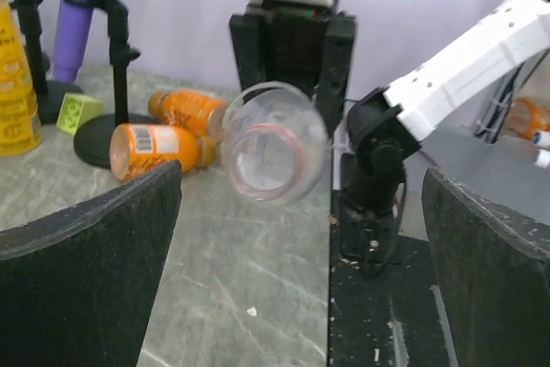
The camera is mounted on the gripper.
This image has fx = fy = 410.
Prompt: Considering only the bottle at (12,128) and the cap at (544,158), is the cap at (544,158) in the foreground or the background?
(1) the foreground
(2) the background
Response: 2

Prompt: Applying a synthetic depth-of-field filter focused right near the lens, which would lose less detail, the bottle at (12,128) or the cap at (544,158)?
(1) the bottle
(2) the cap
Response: 1

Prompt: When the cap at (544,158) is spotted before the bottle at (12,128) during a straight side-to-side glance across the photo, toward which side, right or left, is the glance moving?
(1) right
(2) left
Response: 2

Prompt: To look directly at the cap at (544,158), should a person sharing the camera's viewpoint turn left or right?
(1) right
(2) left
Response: 1

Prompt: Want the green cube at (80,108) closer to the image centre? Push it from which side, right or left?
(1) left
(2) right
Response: 1

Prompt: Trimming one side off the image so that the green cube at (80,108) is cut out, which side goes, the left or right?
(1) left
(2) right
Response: 1

